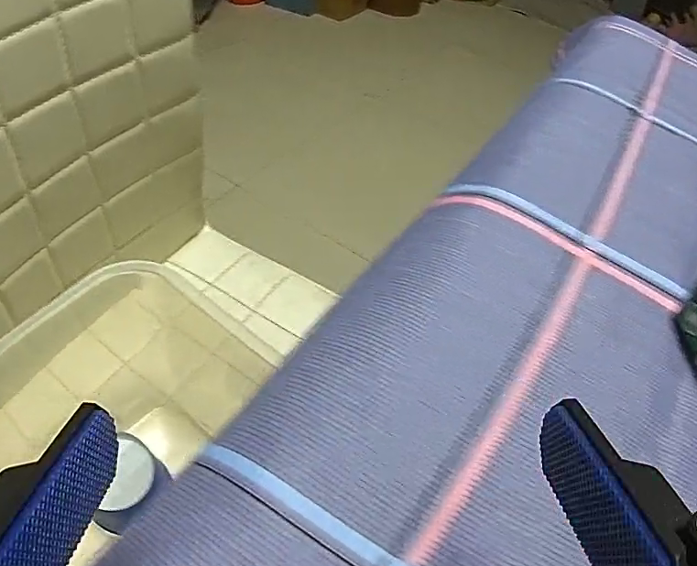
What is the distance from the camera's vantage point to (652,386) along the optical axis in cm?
20.1

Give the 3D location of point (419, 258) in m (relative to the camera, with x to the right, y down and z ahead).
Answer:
(0.030, -0.010, 0.238)

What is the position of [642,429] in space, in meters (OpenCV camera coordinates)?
(0.111, 0.056, 0.188)

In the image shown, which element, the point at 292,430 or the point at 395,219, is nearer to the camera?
the point at 292,430

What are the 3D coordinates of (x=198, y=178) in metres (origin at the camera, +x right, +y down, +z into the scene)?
(-0.160, -0.111, 0.582)

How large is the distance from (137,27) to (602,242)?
1.253 ft

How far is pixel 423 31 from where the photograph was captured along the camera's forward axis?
6.819 ft

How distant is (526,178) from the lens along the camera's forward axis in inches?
10.84

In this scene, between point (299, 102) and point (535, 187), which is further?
point (299, 102)

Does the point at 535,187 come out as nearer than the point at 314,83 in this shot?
Yes

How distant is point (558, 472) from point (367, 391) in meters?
0.09

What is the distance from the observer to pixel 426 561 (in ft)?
0.50

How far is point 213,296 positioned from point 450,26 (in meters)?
1.98

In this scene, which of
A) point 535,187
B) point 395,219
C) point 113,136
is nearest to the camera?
point 535,187

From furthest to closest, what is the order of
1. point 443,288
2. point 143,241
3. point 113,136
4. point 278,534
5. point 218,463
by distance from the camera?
point 143,241, point 113,136, point 443,288, point 218,463, point 278,534

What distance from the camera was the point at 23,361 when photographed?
14.04 inches

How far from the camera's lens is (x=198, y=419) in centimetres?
50.0

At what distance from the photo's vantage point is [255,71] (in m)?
1.76

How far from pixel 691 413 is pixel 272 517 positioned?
165 millimetres

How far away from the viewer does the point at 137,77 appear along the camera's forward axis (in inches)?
17.13

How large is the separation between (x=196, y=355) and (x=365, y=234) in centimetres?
92.3

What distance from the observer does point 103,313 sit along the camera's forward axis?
15.92 inches

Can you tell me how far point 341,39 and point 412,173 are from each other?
78.6 centimetres
